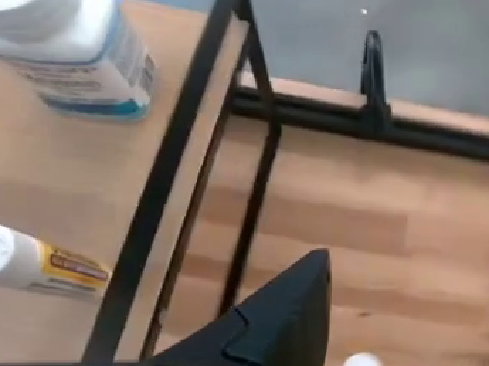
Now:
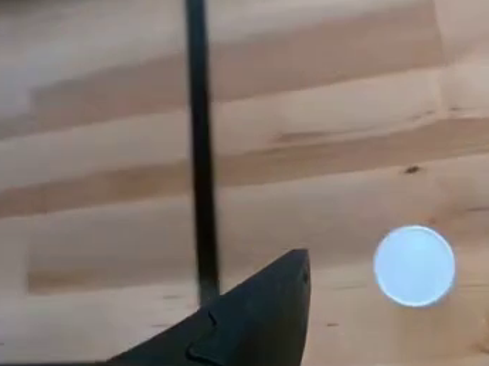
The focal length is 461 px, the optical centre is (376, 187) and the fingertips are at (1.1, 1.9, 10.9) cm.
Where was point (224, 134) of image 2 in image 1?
[257, 253]
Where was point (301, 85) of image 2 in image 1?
[311, 240]
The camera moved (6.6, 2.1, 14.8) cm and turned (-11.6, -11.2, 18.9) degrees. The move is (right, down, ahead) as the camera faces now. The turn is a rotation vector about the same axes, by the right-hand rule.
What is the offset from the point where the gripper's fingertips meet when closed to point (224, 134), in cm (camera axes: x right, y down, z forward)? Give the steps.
In image 1: (257, 253)
Lens distortion: small
Corrected for the turn = (257, 253) rotated by (11.6, 11.2, -18.9) degrees = (361, 179)
Shift in x = 361 - 224 = 137 px
Pixels from centre = 361 - 376 = -15 px
Depth = (focal length * move right - pixels from centre * move ahead) / shift = (461 * 6.6 - (-15) * 14.8) / 137 = (3042.6 - (-222)) / 137 = 3264.6 / 137 = 23.8 cm
Right of the camera = (x - centre x) * depth / focal length = (224 - 376) * 23.8 / 461 = -7.8 cm
Down from the camera = (y - centre y) * depth / focal length = (134 - 187) * 23.8 / 461 = -2.7 cm
Offset = (right, down, depth) - fingertips = (-7.8, -2.7, 23.8) - (1.1, 1.9, 10.9) = (-8.9, -4.6, 12.9) cm
Between the fingers? no
